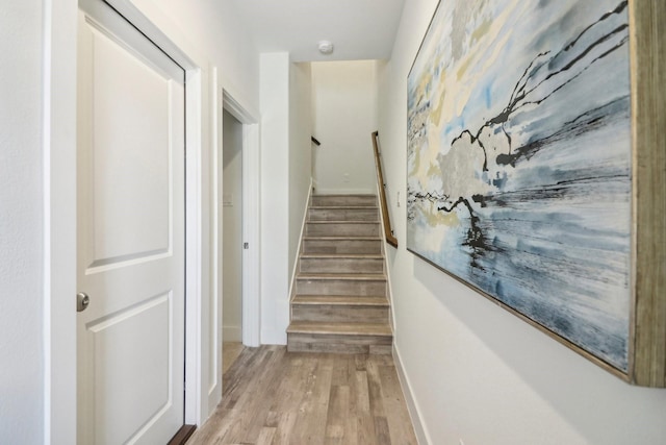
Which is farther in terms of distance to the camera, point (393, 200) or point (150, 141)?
point (393, 200)

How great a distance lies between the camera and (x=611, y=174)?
0.37 meters

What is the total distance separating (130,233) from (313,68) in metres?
4.76

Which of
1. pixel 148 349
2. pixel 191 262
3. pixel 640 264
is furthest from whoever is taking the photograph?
pixel 191 262

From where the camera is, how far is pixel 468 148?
0.82 m

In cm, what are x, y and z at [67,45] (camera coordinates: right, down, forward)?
(-77, -51, 86)

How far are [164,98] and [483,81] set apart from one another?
1.43m

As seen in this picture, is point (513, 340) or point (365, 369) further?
point (365, 369)

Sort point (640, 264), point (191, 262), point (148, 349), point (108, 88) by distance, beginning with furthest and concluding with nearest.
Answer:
point (191, 262), point (148, 349), point (108, 88), point (640, 264)

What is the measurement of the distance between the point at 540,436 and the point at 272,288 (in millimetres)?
2392

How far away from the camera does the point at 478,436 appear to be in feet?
2.81

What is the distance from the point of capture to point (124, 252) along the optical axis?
1.22 m

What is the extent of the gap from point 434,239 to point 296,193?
2.16m

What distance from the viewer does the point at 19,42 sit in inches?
29.7

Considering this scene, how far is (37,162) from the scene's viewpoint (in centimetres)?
80

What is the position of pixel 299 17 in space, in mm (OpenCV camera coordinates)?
(-248, -1504, 2182)

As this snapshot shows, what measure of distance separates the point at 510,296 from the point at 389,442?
4.54 feet

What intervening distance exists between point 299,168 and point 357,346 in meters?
1.91

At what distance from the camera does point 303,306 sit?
109 inches

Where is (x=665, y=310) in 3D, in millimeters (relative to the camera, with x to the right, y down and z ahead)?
(365, 96, 327)

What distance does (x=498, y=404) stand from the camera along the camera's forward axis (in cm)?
74

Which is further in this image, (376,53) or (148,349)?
(376,53)

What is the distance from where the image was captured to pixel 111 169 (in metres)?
1.16
